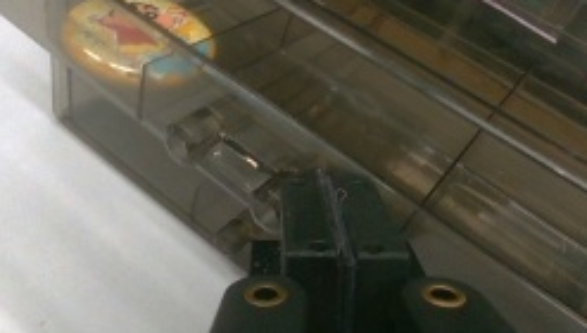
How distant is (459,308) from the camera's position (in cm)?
6.7

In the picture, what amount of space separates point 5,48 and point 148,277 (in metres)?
0.148

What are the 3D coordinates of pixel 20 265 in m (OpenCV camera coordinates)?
(-0.094, 0.034, 0.173)

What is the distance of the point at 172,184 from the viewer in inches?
7.80

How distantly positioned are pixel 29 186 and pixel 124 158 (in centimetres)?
3.8

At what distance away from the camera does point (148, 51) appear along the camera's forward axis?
0.127 meters

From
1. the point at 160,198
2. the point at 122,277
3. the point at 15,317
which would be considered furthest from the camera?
the point at 160,198

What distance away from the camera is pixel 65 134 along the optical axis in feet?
0.725

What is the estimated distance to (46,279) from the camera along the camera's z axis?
0.563 ft

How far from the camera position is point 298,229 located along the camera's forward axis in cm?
8.4

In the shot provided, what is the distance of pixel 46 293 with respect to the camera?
0.168 meters

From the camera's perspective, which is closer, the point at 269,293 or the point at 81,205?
the point at 269,293

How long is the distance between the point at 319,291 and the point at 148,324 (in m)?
0.114

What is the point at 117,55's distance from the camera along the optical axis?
13.7 centimetres

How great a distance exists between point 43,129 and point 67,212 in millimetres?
48

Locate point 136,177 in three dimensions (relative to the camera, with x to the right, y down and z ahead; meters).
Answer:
(-0.064, 0.004, 0.208)
